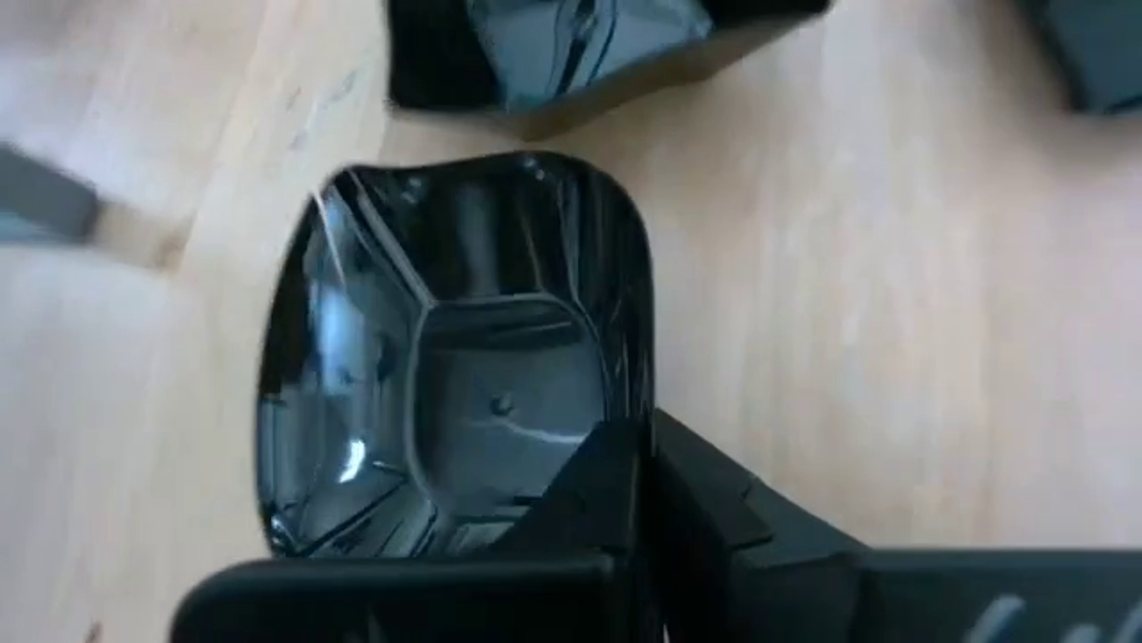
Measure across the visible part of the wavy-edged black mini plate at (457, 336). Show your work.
Physical size ~ 7.9 cm
Edges: (264, 355), (652, 355)
Apparent size = 652 - 264 = 388 px
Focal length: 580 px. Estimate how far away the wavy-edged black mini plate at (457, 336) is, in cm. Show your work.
Distance = focal length * physical size / apparent size = 580 * 7.9 / 388 = 11.8 cm
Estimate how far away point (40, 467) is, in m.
0.132
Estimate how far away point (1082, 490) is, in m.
0.106
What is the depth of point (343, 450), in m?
0.115
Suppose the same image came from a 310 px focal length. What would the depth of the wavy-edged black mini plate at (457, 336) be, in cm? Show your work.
Distance = focal length * physical size / apparent size = 310 * 7.9 / 388 = 6.3 cm
